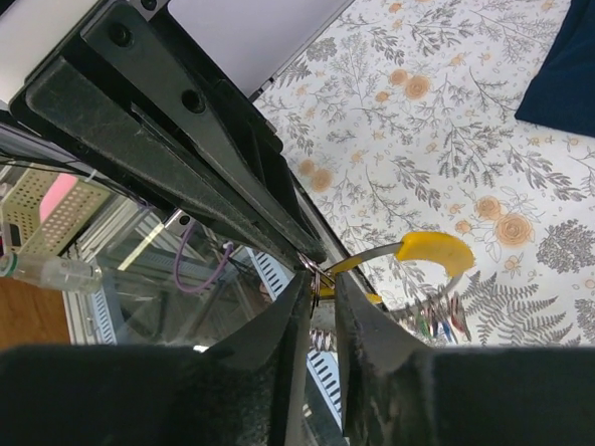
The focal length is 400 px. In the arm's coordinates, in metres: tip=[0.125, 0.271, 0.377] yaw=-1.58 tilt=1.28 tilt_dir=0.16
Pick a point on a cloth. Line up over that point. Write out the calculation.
Cloth: at (586, 90)
Where the gripper would land: (481, 342)
Error right in the picture ≈ 0.155 m
Error up in the picture ≈ 0.264 m
Picture right, in the arm's axes = (cos(yaw), sin(yaw)) = (cos(-1.58), sin(-1.58)) = (-0.009, -1.000)
Picture up, in the arm's axes = (-sin(yaw), cos(yaw)) = (1.000, -0.009)
Move = error right × picture right + error up × picture up = 0.155 × (-0.009, -1.000) + 0.264 × (1.000, -0.009) = (0.263, -0.157) m
Goal = tip + move = (0.125, 0.271) + (0.263, -0.157) = (0.388, 0.114) m
Length of the move = √(0.263² + (-0.157)²) = 0.306 m
Lined up before moving (within 0.02 m)? 0.306 ≥ 0.02, so no
